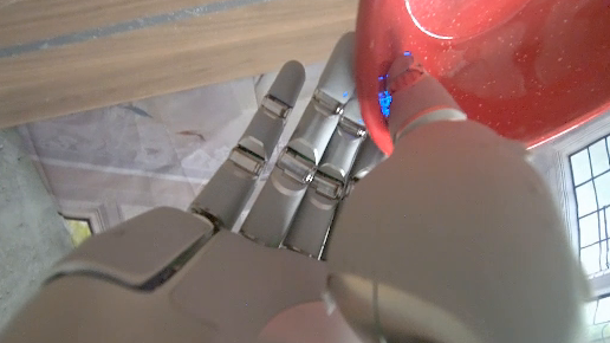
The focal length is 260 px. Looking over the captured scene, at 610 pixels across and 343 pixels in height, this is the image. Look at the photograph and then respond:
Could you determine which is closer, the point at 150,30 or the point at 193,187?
the point at 150,30

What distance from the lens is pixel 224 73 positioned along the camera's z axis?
0.517 m

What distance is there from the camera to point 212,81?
54.2cm

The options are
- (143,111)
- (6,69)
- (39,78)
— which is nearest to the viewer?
(6,69)

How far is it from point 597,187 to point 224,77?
2.824 feet

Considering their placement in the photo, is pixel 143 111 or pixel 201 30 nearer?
pixel 201 30

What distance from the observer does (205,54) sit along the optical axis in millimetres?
423

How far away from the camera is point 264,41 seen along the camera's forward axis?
1.387 feet

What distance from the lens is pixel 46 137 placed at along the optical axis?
22.37 inches

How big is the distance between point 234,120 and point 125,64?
209mm

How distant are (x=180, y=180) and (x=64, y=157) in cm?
25.2

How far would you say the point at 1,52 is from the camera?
309 millimetres

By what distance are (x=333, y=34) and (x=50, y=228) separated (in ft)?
2.637

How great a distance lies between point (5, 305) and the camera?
0.551 metres

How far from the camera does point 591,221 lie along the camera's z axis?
59.0cm

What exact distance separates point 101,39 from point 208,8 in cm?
13.4

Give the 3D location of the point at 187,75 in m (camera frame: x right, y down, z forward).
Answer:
(-0.209, -0.157, 0.484)

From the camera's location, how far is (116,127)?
564mm

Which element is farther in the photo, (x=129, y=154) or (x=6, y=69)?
(x=129, y=154)

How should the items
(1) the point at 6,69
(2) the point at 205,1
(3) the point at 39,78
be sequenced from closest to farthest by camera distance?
1. (2) the point at 205,1
2. (1) the point at 6,69
3. (3) the point at 39,78

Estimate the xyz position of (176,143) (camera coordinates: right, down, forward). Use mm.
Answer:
(-269, -52, 563)

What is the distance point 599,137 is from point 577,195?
0.133m

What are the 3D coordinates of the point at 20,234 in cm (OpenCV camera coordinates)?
(-65.4, 13.7, 61.0)
